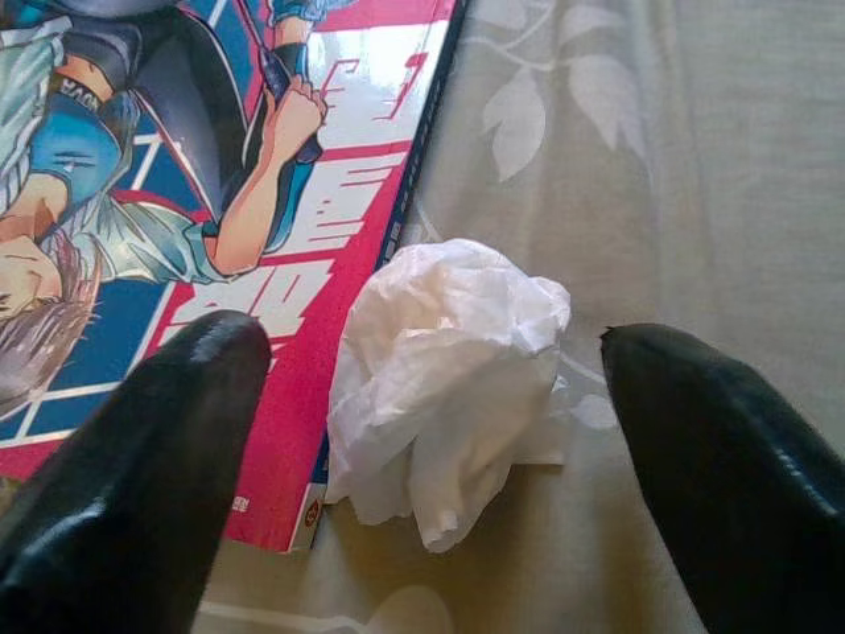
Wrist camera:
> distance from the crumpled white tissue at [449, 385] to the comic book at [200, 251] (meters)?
0.084m
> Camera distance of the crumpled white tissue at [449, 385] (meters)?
0.090m
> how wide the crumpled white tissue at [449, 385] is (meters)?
0.056m
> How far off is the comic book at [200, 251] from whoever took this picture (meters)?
0.138m
